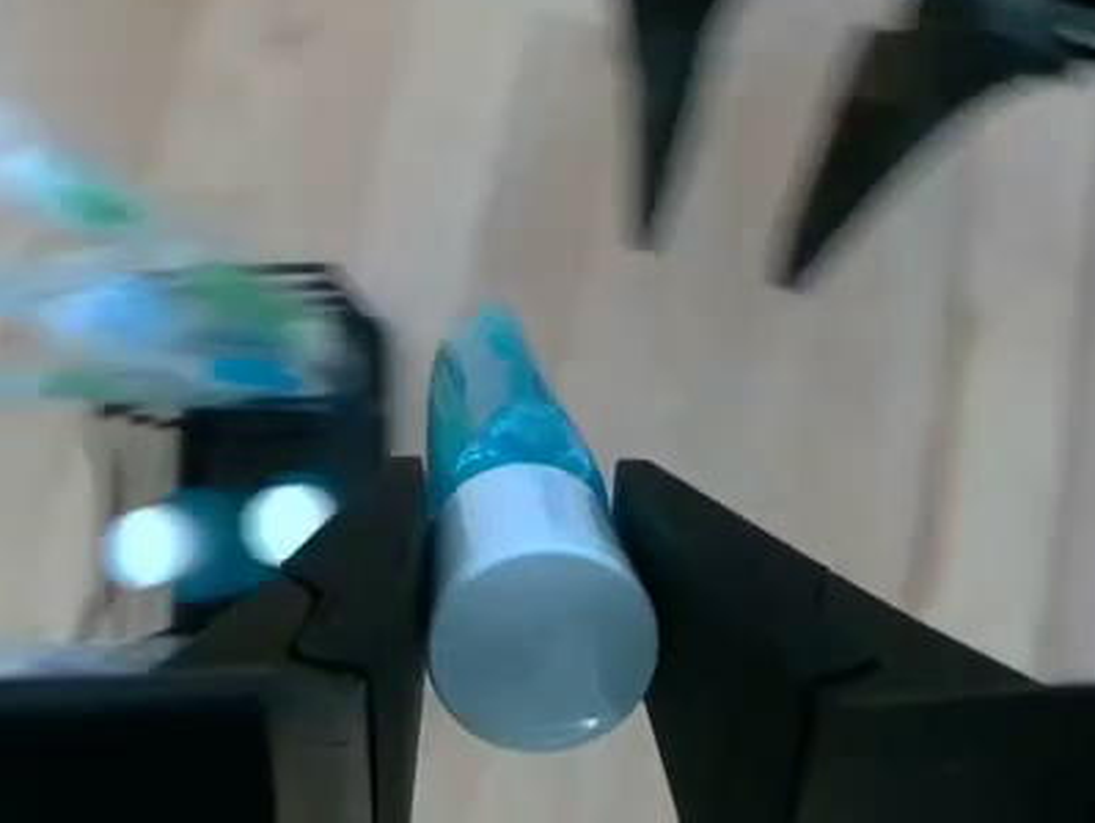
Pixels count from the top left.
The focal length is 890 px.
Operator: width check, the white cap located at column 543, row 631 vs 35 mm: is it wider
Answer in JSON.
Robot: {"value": false}
